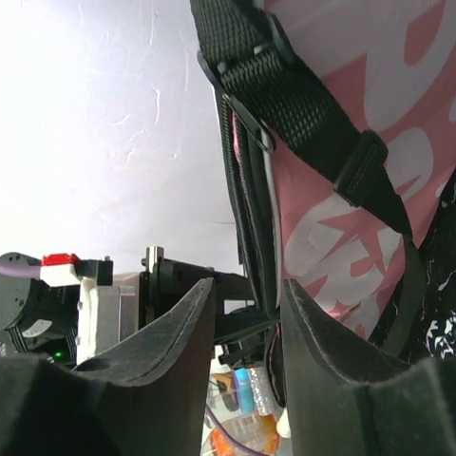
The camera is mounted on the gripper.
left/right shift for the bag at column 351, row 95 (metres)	right: 0.04
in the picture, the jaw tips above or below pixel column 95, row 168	below
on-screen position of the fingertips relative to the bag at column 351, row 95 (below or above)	below
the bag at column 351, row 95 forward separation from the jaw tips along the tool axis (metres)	0.05
